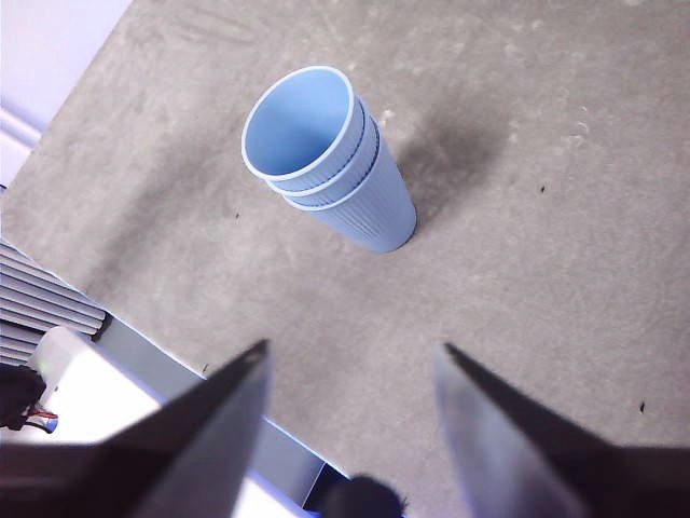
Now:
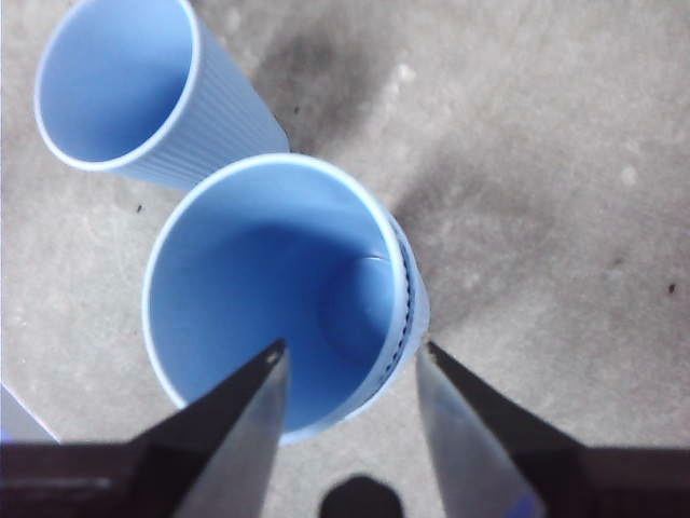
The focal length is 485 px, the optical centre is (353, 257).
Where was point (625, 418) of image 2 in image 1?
[524, 262]
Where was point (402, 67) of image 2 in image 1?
[387, 111]
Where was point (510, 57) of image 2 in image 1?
[445, 95]
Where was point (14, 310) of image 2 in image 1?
[156, 290]
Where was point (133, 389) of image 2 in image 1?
[231, 318]
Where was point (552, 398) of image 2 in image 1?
[481, 262]
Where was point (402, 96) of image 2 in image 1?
[387, 125]
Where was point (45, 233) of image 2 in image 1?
[178, 242]
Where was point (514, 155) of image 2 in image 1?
[451, 142]
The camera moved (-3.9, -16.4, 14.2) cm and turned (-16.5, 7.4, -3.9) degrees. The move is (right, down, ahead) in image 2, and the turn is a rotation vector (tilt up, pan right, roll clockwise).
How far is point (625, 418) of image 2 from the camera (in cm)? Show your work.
Match in image 1: (524, 262)
Lens distortion: small
Without the rotation = (524, 262) rotated by (16.5, -7.4, 3.9) degrees = (465, 131)
Shift in y = 131 − 418 = -287 px
Pixels from centre = 131 − 257 = -126 px
Depth = (focal length × move down − pixels from centre × move ahead) ÷ shift = (485 × (-16.4) − (-126) × 14.2) ÷ (-287) = (-7954 − (-1789.2)) ÷ (-287) = -6164.8 ÷ (-287) = 21.5 cm
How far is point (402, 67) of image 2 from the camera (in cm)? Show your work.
Match in image 1: (387, 111)
Lens distortion: small
Without the rotation = (387, 111) rotated by (16.5, -7.4, 3.9) degrees = (341, -60)
Shift in y = -60 − 67 = -127 px
Pixels from centre = -60 − 257 = -317 px
Depth = (focal length × move down − pixels from centre × move ahead) ÷ shift = (485 × (-16.4) − (-317) × 14.2) ÷ (-127) = (-7954 − (-4501.4)) ÷ (-127) = -3452.6 ÷ (-127) = 27.2 cm
